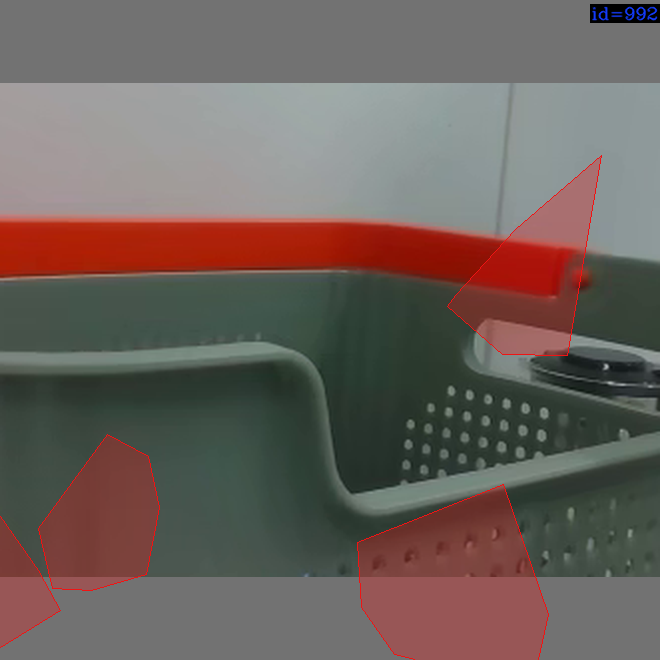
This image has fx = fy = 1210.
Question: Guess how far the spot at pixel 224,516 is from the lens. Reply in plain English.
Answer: Its depth is about 24.3 cm.

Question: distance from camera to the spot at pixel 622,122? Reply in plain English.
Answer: Roughly 82.6 cm from the viewpoint.

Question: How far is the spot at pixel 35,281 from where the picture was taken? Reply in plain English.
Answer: Around 47.9 cm.

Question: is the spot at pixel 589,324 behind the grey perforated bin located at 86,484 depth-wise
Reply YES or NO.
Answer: YES

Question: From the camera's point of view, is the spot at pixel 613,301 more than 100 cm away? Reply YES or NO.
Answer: NO

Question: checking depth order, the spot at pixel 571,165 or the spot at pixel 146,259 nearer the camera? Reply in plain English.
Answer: It looks like the spot at pixel 146,259 is nearer.

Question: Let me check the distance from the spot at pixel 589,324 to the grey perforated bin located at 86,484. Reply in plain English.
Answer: I get 34.1 cm.

